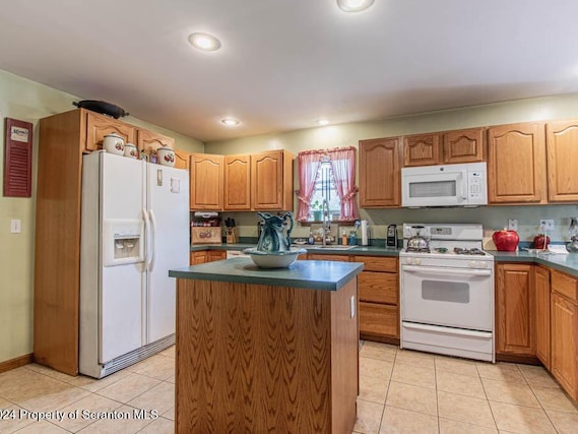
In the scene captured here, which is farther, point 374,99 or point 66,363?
point 374,99

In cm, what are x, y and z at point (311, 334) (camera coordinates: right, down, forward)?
(11, 54, 136)

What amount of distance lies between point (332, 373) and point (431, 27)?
7.08ft

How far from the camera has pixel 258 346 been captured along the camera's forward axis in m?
1.46

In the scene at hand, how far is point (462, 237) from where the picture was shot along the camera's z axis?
305 cm

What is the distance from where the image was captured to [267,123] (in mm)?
3769

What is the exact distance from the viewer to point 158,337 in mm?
2855

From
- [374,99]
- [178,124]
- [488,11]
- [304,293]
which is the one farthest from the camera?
[178,124]

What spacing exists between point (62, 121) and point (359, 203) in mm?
3000

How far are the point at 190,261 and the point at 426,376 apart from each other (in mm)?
2805

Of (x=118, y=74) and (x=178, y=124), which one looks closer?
(x=118, y=74)

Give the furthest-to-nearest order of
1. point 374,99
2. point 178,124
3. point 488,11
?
point 178,124 > point 374,99 > point 488,11

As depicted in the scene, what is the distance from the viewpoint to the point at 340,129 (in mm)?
3768

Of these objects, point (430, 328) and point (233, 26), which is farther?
point (430, 328)

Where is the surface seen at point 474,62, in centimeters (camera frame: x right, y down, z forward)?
(148, -123, 228)

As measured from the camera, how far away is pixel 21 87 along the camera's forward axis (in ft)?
8.71

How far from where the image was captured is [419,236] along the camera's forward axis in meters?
3.09

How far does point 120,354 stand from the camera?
8.21 feet

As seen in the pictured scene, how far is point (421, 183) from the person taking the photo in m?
3.01

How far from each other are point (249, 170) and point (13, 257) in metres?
2.47

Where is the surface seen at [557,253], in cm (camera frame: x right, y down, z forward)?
(241, 33, 254)

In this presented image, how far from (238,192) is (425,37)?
2790mm

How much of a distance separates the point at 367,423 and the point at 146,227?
2312 mm
